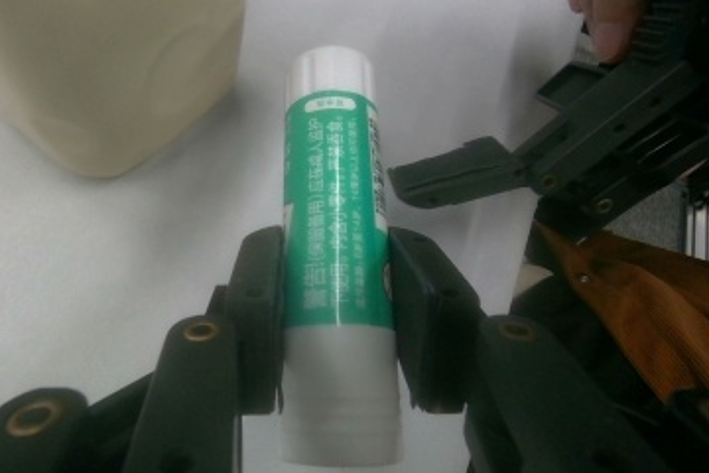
From the image, the width of the green label is estimated at two centimetres.
Looking through the camera, the glue stick is about eight centimetres away.
